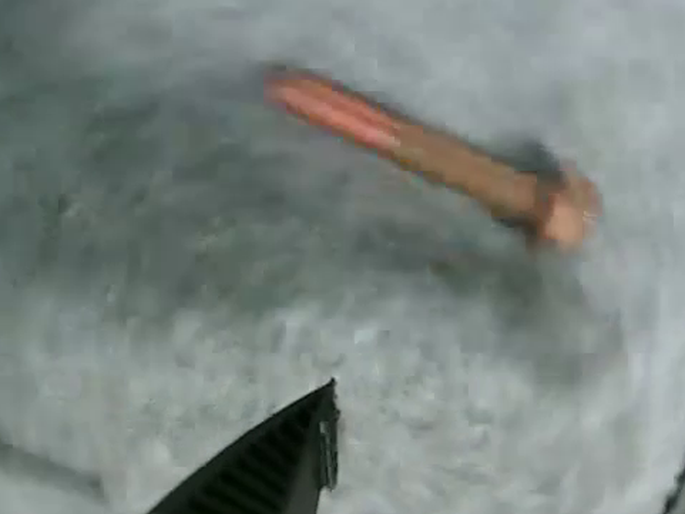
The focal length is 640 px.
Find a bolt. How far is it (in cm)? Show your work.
Pixel: (429, 154)
Edge pixels: (289, 112), (597, 219)
Apparent size = sqrt((597 - 289)^2 + (219 - 112)^2) = 326 px
True size: about 7.5 cm
Depth = focal length * true size / apparent size = 640 * 7.5 / 326 = 14.7 cm
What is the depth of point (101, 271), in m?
0.151
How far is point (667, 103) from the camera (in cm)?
14.6
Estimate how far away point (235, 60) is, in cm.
14.5
